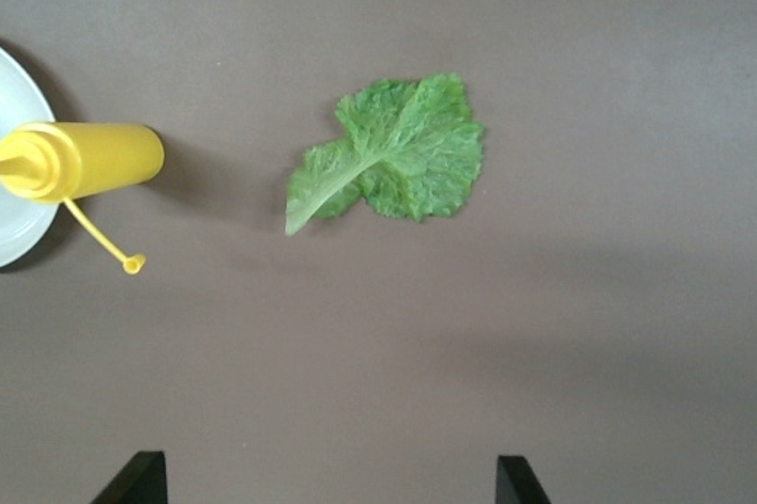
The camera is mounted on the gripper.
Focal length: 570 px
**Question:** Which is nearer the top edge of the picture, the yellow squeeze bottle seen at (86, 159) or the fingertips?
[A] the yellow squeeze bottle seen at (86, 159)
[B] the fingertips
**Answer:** A

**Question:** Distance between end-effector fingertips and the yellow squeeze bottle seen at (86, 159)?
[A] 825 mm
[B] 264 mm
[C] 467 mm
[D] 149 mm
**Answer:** B

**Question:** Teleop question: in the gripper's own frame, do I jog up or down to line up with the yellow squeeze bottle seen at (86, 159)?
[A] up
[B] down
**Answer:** A

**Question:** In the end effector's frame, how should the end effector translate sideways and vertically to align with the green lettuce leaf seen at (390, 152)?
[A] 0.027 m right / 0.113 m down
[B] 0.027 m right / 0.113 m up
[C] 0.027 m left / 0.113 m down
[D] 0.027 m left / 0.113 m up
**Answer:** B

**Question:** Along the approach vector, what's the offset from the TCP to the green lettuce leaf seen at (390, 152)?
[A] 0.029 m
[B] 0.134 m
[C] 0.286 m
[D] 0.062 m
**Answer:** C

